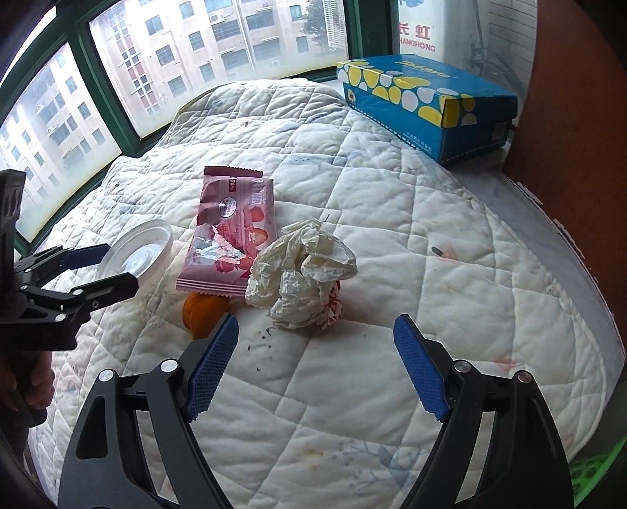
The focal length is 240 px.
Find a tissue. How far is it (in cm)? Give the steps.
Pixel: (303, 274)
Edge pixels: (269, 317), (341, 240)
Apparent size = sqrt((341 - 269)^2 + (317 - 240)^2) = 105 px
Real size: about 5.9 cm
Distance from the camera = focal length * real size / apparent size = 240 * 5.9 / 105 = 13.5 cm
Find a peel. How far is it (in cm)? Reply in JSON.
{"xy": [203, 311], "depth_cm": 15.0}
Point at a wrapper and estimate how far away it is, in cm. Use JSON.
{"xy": [231, 239], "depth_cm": 17.1}
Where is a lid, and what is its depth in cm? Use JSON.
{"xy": [136, 254], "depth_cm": 17.9}
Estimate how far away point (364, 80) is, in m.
0.25
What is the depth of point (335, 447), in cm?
10.7
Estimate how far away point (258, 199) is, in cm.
19.8
